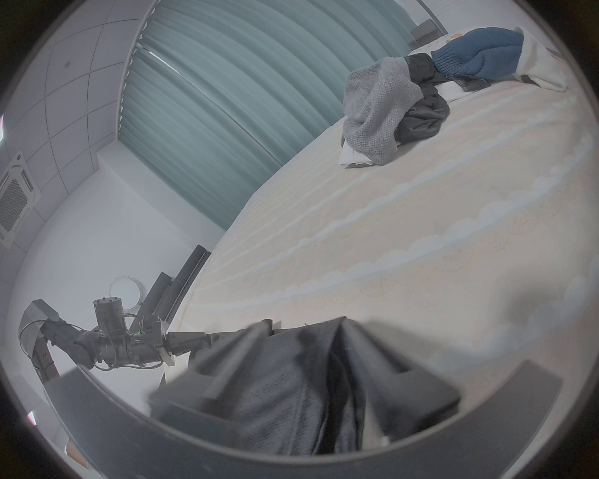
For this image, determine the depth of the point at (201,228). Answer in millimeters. Maybe 2280 millimeters.
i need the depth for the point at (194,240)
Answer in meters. That's 2.174 meters.
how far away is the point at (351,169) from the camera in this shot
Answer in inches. Roughly 10.6 inches from the viewpoint.
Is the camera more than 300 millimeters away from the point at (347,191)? no
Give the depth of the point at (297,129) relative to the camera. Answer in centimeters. Maybe 119.8 centimeters.
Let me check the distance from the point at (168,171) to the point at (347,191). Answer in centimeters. 268.8 centimeters
